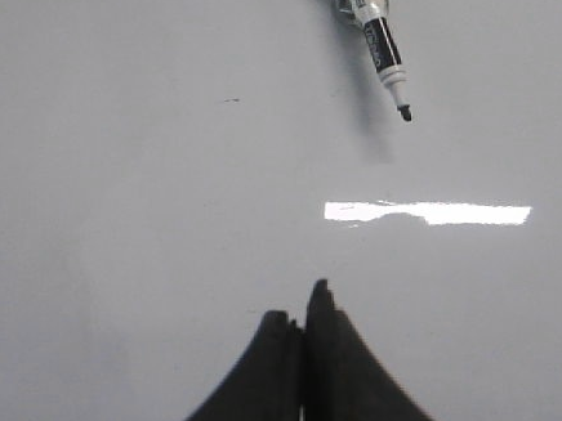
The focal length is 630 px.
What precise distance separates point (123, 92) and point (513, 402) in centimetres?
28.3

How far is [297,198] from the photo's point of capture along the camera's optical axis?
0.364 m

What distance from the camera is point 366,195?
364mm

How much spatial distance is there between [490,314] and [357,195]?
0.101 metres

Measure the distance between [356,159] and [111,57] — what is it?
0.154 m

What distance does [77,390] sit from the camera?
13.87 inches

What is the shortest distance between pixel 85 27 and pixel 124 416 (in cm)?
22.2

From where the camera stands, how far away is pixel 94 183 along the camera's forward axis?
0.365m

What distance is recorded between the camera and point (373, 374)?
0.096 meters

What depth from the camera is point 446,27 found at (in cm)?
37.6

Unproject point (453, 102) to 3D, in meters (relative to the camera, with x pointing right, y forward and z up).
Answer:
(0.102, 0.371, 0.064)

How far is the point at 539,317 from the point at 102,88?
11.13 inches

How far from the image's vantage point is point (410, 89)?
0.372 m

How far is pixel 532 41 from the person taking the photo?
0.374 metres

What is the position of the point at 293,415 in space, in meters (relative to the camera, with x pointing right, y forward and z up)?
(0.002, 0.090, -0.029)

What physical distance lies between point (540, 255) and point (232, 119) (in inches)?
7.67

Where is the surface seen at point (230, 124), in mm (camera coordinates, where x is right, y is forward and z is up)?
(-30, 370, 50)

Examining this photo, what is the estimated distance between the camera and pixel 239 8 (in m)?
0.378
